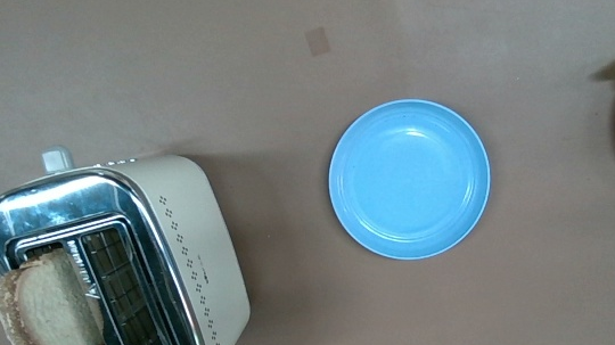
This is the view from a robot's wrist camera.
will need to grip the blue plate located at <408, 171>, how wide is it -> roughly 19.7cm
